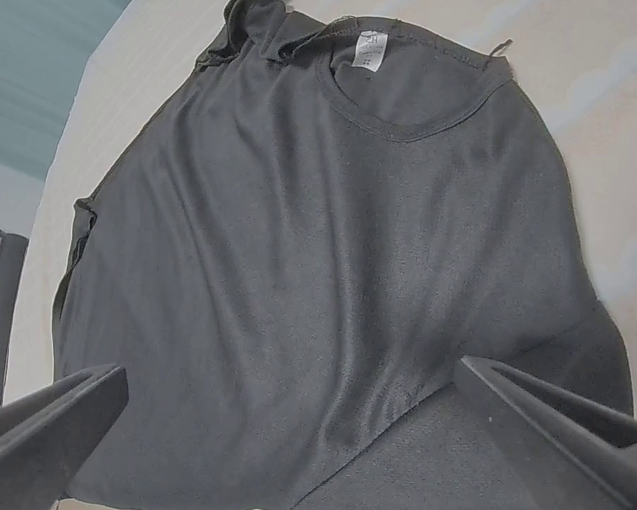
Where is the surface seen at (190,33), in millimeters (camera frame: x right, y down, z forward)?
(-197, -341, 470)

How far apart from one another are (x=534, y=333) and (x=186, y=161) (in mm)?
327

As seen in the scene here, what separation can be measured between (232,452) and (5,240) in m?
2.420

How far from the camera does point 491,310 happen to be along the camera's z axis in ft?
0.494

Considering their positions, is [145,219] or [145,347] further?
[145,219]

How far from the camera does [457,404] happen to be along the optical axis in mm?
148

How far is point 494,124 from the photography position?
0.544 ft

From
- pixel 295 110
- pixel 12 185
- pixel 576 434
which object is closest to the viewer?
pixel 576 434

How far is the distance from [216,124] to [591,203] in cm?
30.9

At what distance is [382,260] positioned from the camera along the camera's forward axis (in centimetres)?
19.1

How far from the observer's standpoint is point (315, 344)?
202 mm

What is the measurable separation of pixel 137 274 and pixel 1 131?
230.6cm

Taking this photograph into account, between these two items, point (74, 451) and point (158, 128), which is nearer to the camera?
point (74, 451)

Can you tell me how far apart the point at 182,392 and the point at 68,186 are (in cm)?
66.8

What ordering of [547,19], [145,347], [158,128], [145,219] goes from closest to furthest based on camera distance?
1. [547,19]
2. [145,347]
3. [145,219]
4. [158,128]

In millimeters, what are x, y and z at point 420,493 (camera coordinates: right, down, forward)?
(46, 106, 147)

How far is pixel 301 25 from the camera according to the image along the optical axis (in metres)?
0.251

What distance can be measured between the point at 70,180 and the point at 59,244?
180mm

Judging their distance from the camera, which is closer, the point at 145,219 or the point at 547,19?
the point at 547,19

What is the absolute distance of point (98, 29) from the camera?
130.1cm

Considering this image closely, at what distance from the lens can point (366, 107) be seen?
22.1 centimetres

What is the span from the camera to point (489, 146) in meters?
0.166

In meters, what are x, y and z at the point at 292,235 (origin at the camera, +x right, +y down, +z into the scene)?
(-0.017, -0.012, 0.234)
